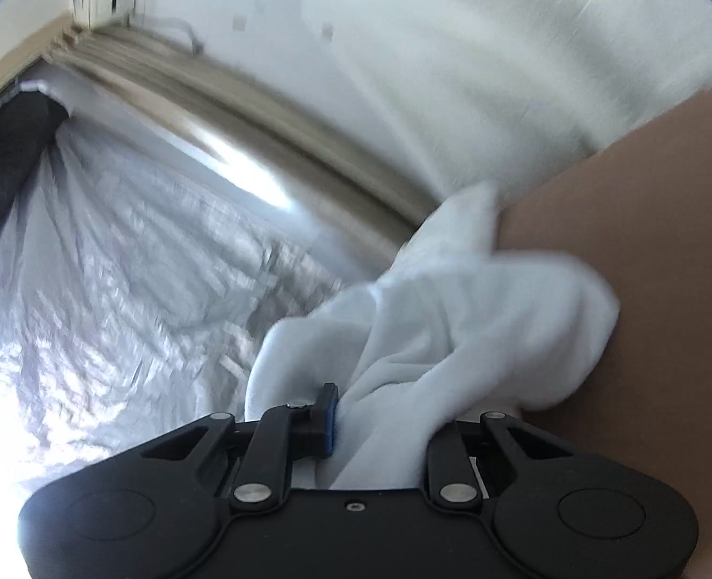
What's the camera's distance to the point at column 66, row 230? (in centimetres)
Its depth is about 85.1 centimetres.
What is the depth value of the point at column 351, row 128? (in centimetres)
Maybe 116.1 centimetres.
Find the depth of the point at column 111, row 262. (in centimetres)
Depth: 88.9 centimetres.
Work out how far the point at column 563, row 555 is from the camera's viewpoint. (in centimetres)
Depth: 3.4 centimetres.
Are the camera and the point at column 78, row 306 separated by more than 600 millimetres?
yes
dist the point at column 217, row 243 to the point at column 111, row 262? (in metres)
Around 0.357 metres, point to point.
